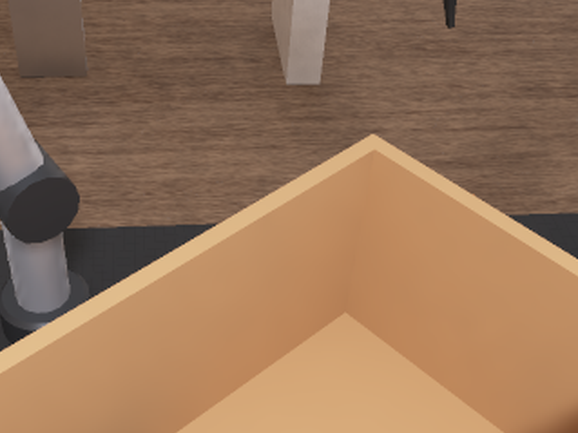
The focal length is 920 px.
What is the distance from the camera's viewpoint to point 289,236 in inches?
24.39

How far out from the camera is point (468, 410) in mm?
688

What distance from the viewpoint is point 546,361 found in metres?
0.612

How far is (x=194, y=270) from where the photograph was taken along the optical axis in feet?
1.829

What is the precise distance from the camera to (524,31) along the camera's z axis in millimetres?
2355

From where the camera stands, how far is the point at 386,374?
707mm

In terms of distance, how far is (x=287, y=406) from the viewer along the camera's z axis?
67.6cm
